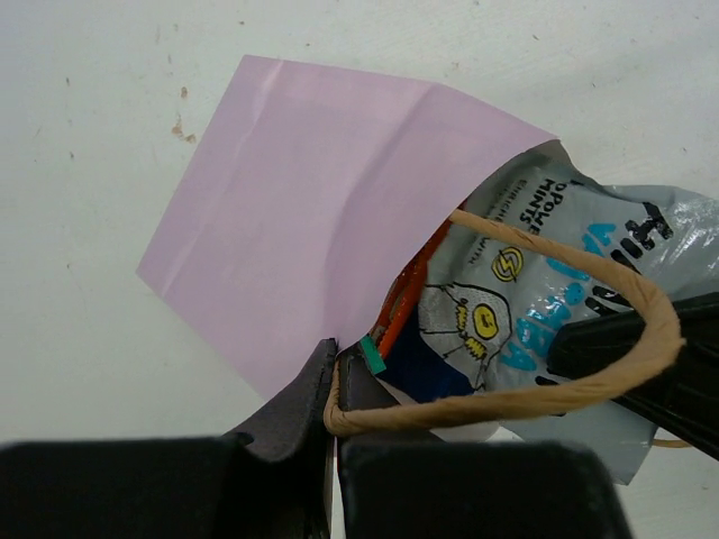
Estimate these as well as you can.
Which is at less depth: the spot at column 396, row 384 or the spot at column 609, row 163?
Answer:
The spot at column 396, row 384.
Out of the spot at column 654, row 143 and the spot at column 32, row 273, which is closer in?
Answer:
The spot at column 654, row 143.
Can you tell how far the spot at column 65, row 55 is from the camera?
Answer:
~356 mm.
So is the spot at column 358, row 380 further from the camera than 190 mm, would you say? Yes or no?
Answer:
No.
How far away from the viewer does the spot at column 14, row 246 sit?
Answer:
~355 mm.
